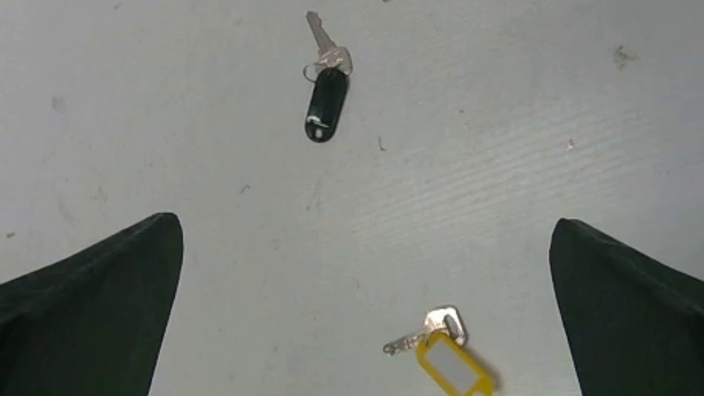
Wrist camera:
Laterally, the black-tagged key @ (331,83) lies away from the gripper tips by 3 cm to the left.
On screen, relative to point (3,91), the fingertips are lower.
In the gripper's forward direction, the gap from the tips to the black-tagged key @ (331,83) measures 20 cm.
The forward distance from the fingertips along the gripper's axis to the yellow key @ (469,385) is 3 cm.
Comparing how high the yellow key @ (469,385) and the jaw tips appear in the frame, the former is lower.
